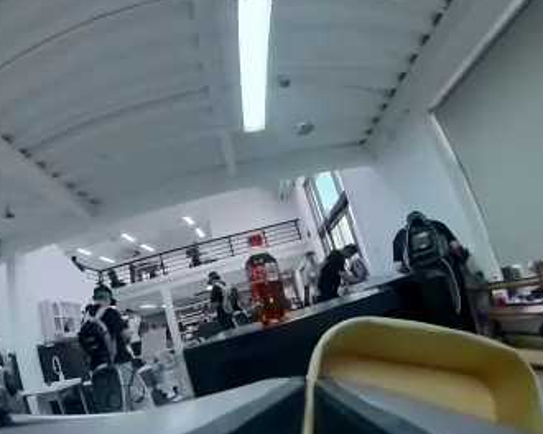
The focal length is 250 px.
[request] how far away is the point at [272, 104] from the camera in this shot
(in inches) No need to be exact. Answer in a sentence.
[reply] The camera is separated from the point at [272, 104] by 92 in.
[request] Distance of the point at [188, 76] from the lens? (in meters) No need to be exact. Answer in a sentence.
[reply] In this image, the depth of the point at [188, 76] is roughly 1.83 m.
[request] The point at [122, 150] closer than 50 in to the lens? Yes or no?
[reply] no
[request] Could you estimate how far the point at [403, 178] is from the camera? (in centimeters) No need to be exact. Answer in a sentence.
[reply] From where the picture was taken, the point at [403, 178] is about 269 cm away.
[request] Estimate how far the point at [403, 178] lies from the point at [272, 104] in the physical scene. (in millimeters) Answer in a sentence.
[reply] The vector from the point at [272, 104] to the point at [403, 178] has a length of 1693 mm.
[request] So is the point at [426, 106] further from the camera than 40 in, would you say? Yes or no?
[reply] yes
